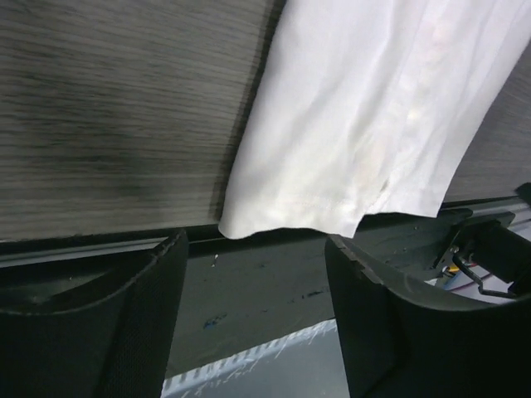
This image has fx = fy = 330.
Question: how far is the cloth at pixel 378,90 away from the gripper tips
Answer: It measures 10.8 centimetres.

